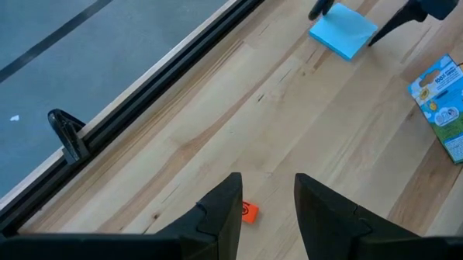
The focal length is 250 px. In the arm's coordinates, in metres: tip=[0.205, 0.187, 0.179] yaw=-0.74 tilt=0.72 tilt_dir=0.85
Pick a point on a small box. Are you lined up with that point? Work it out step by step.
Small box: pixel (458, 109)
Where the gripper would land if lowered vertically: (262, 220)
Gap right in the picture ≈ 0.233 m
Gap up in the picture ≈ 0.120 m
Picture right, in the arm's axes = (cos(yaw), sin(yaw)) = (cos(-0.74), sin(-0.74)) = (0.738, -0.674)
Picture up, in the arm's axes = (-sin(yaw), cos(yaw)) = (0.674, 0.738)
Move = gap right · picture right + gap up · picture up = 0.233 · (0.738, -0.674) + 0.120 · (0.674, 0.738) = (0.253, -0.068) m
New position = tip + move = (0.205, 0.187) + (0.253, -0.068) = (0.458, 0.119) m
Length of the move = √(0.253² + (-0.068)²) = 0.262 m
Lined up (within 0.02 m)? 0.262 ≥ 0.02, so no
